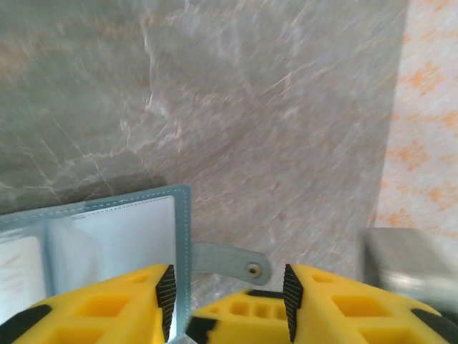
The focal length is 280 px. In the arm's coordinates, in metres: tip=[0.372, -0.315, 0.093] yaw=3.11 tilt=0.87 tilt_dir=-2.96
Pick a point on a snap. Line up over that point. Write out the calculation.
Snap: pixel (230, 261)
Where the gripper would land: (115, 214)
Gap right in the image ≈ 0.062 m
Gap up in the image ≈ -0.050 m
Image right, in the arm's axes = (cos(yaw), sin(yaw)) = (cos(3.11), sin(3.11)) = (-1.000, 0.032)
Image up, in the arm's axes = (-sin(yaw), cos(yaw)) = (-0.032, -1.000)
Move = gap right × image right + gap up × image up = 0.062 × (-1.000, 0.032) + (-0.050) × (-0.032, -1.000) = (-0.060, 0.052) m
Target = tip + move = (0.372, -0.315) + (-0.060, 0.052) = (0.312, -0.263) m
Length of the move = √((-0.060)² + 0.052²) = 0.079 m
Lined up before the move (within 0.02 m)? 0.079 ≥ 0.02, so no
